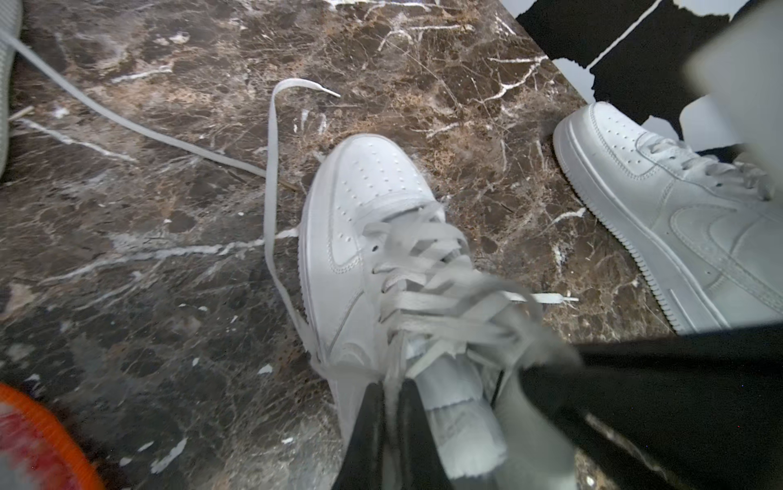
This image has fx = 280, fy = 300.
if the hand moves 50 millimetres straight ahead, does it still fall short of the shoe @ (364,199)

yes

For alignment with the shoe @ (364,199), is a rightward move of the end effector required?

no

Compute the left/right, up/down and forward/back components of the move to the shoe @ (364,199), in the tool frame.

left 12 millimetres, up 32 millimetres, forward 97 millimetres

